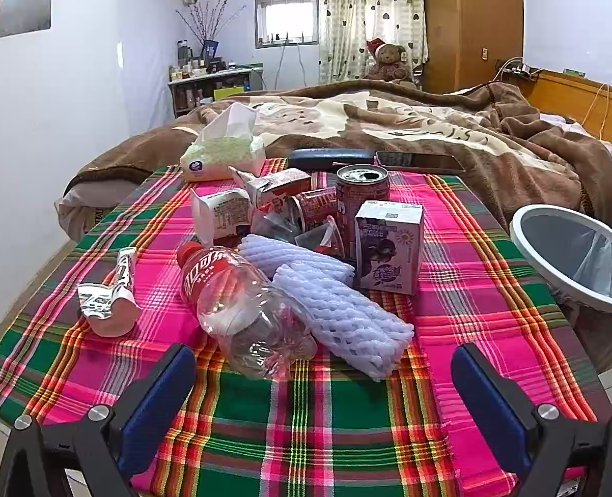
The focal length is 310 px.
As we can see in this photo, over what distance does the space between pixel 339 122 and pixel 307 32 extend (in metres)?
1.968

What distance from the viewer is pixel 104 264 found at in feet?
1.055

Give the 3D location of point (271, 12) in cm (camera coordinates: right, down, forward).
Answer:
(-34.5, -211.9, 222.8)

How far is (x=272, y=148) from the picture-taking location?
74.3 centimetres

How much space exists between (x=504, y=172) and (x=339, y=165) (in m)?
0.505

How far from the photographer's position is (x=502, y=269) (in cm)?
28.1

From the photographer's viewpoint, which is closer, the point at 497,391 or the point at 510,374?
the point at 497,391

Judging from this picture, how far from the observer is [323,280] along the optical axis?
23.4 cm

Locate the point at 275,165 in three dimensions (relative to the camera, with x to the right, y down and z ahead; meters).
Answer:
(-0.057, -0.150, 0.553)

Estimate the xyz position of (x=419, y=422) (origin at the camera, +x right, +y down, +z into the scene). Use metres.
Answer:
(0.068, 0.107, 0.162)

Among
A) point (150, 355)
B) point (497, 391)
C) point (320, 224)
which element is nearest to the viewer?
point (497, 391)

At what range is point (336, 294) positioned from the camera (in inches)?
8.75

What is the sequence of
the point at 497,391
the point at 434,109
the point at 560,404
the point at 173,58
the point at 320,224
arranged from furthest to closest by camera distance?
1. the point at 173,58
2. the point at 434,109
3. the point at 320,224
4. the point at 560,404
5. the point at 497,391

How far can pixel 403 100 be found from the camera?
147.0cm

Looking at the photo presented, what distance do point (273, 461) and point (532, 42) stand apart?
2501 mm

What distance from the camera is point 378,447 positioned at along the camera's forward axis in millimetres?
152

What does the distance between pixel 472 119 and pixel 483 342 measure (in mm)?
1332

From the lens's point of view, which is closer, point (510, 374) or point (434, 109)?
point (510, 374)

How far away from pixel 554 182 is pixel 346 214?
782mm

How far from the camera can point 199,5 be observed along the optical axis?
2073 mm

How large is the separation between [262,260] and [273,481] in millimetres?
189

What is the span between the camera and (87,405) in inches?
6.75

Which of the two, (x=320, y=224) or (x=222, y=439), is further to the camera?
(x=320, y=224)
